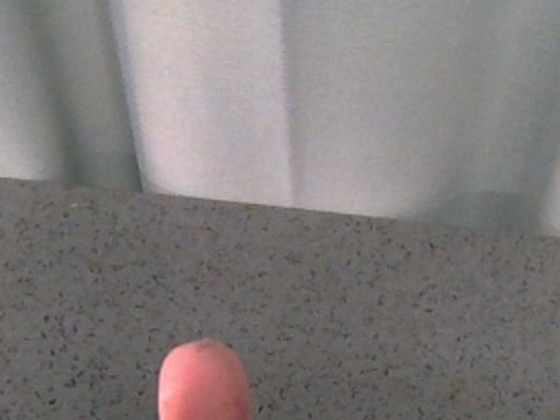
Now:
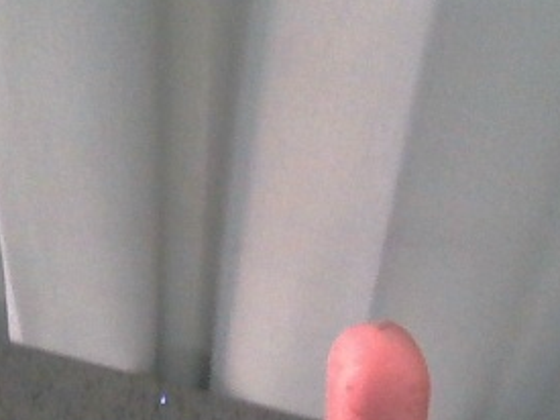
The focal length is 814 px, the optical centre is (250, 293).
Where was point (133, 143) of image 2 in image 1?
out of view
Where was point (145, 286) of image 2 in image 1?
[26, 69]
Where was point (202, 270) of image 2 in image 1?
[95, 42]
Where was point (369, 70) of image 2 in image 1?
out of view
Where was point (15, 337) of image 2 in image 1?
out of view
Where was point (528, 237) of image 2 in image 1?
out of view
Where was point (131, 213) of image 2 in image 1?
out of view
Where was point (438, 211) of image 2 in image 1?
out of view
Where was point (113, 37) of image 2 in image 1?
out of view
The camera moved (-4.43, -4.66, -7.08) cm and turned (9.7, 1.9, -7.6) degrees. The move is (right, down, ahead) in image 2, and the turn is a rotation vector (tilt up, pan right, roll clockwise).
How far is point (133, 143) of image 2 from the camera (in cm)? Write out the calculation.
Same point in image 1: out of view, so can't triangulate
Estimated depth ≈ 36.9 cm
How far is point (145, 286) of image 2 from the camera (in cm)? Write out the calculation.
Same point in image 1: (26, 69)
Lens distortion: small
With the camera's turn undone = (26, 69) rotated by (-9.7, -1.9, 7.6) degrees = (27, 182)
Parallax in x = 27 - 145 = -118 px
Pixels from centre = 27 - 250 = -223 px
Depth = (focal length × move right - pixels from centre × move ahead) / parallax = (814 × (-4.43) - (-223) × (-7.08)) / (-118) = (-3606.02 - 1578.84) / (-118) = -5184.86 / (-118) = 43.9 cm
